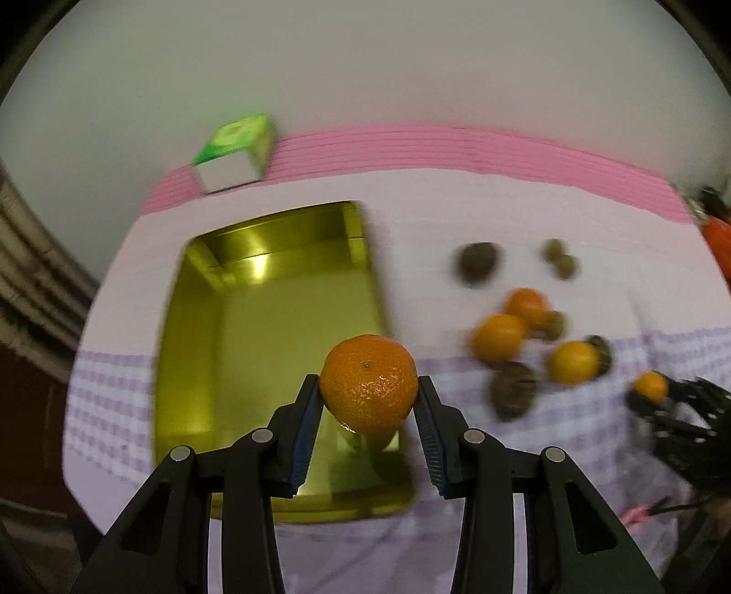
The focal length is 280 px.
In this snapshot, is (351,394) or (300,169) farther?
(300,169)

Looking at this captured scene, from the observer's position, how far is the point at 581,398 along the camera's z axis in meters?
0.177

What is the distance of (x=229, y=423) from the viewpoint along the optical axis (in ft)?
0.625

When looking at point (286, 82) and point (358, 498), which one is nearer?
point (358, 498)

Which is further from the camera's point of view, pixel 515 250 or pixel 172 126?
pixel 172 126

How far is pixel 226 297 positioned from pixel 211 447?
0.140 metres

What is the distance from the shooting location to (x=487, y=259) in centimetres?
21.7

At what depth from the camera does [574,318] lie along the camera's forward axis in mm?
214

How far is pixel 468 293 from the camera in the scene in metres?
0.235

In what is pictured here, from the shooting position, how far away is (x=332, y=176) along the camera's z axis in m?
0.334

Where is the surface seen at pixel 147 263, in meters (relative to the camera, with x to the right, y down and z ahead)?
(-0.293, -0.061, 0.290)

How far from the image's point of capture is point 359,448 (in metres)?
0.180

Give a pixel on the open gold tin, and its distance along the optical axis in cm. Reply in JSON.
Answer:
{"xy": [274, 320], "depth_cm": 23.2}

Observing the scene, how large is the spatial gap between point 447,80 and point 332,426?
486 mm

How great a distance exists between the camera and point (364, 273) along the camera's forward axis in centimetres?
24.9

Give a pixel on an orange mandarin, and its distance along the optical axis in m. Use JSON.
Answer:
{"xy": [368, 383], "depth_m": 0.100}

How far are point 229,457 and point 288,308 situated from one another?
0.594 ft

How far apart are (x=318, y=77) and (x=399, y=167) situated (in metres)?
0.207

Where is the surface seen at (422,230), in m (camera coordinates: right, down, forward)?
(0.057, -0.079, 0.273)
